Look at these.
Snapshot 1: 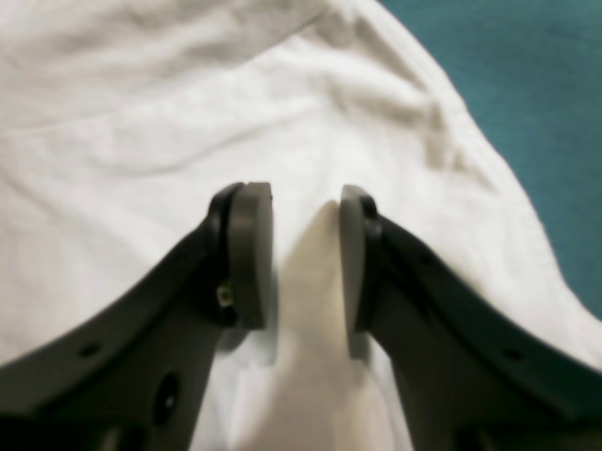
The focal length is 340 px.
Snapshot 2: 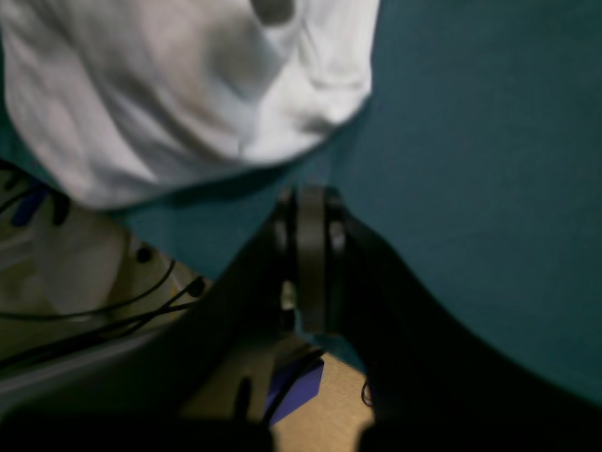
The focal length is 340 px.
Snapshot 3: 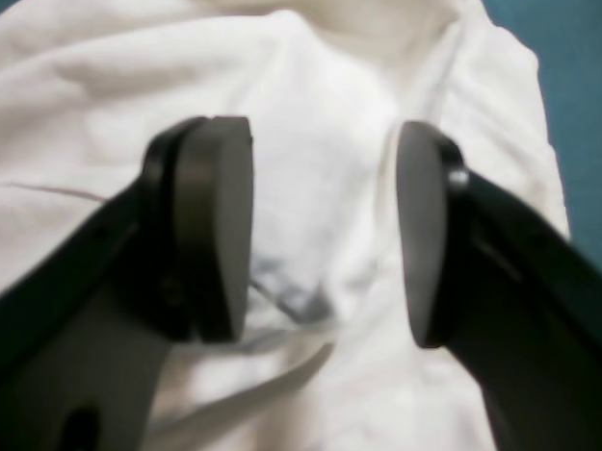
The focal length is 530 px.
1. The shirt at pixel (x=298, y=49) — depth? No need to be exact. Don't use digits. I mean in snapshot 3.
Sixteen centimetres.
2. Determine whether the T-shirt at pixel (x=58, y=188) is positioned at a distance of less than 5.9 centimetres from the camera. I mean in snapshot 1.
No.
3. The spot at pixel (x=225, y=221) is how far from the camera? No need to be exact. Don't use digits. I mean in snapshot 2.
Nineteen centimetres.
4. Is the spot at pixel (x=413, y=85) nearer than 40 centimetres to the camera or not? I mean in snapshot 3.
Yes.
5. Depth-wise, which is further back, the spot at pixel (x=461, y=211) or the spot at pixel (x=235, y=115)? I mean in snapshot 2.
The spot at pixel (x=235, y=115).
